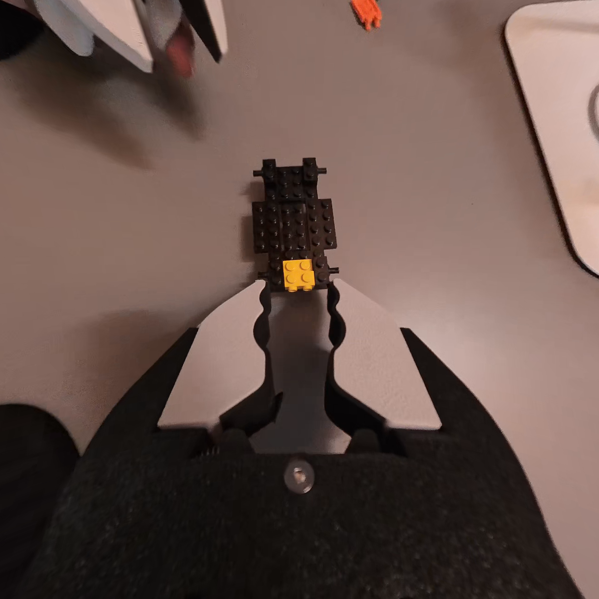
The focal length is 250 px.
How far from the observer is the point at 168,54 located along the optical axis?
5.72 inches

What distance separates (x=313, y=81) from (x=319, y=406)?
23.0cm

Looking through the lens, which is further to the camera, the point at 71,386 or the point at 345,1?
the point at 345,1

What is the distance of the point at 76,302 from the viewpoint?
6.18 inches

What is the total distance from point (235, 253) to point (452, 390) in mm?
139

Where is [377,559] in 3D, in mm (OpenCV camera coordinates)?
(12, 41, 40)

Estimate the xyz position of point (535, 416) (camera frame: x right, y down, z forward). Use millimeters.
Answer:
(143, 71, 152)

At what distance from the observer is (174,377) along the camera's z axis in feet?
0.243

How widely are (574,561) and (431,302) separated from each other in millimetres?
161

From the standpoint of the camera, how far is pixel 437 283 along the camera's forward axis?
0.542 feet

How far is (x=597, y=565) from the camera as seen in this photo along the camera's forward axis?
0.459 ft

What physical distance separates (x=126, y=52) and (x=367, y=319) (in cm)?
14.4

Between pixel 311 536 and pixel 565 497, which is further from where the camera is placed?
pixel 565 497

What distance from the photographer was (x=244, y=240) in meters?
0.167

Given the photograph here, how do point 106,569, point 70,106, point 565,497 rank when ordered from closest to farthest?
1. point 106,569
2. point 565,497
3. point 70,106

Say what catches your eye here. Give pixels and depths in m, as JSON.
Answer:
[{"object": "yellow brick", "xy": [298, 275], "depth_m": 0.133}, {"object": "chassis", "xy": [293, 223], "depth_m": 0.147}]

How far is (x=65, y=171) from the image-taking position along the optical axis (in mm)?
171

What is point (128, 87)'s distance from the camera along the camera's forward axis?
0.184 metres
